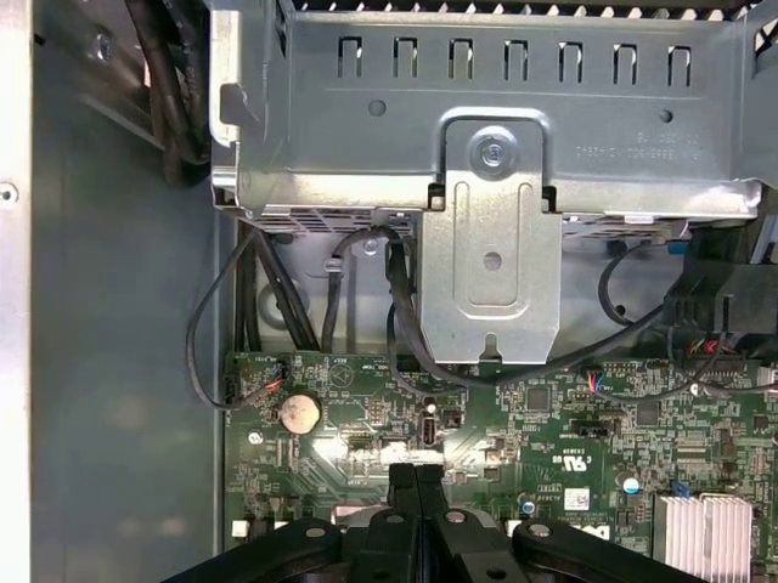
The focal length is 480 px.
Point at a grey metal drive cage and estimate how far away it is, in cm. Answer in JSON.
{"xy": [499, 126], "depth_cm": 16.5}
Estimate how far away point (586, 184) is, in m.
0.167
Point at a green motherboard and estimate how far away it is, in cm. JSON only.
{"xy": [541, 448], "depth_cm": 25.1}
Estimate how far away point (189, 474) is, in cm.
21.1
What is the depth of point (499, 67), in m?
0.164
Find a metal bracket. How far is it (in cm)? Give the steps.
Position in the image: (492, 248)
Edge pixels: (488, 348), (493, 120)
Size in the image = √((493 - 488)² + (348 - 120)²) = 228 px
True size ≈ 7.8 cm
Depth = focal length · true size / size in the image = 480 · 7.8 / 228 = 16.4 cm
